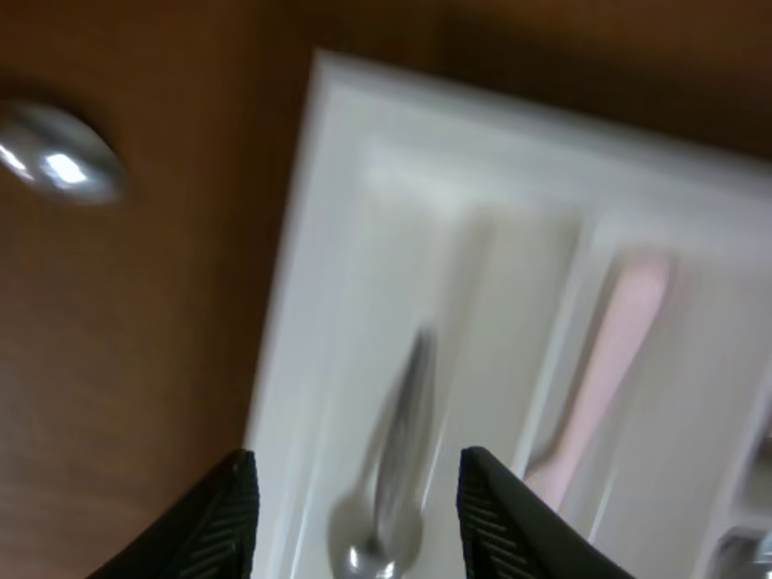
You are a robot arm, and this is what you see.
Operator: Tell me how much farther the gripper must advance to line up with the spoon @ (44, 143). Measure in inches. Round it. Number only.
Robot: 5
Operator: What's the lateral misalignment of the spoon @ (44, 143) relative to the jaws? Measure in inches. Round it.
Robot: 5 to the left
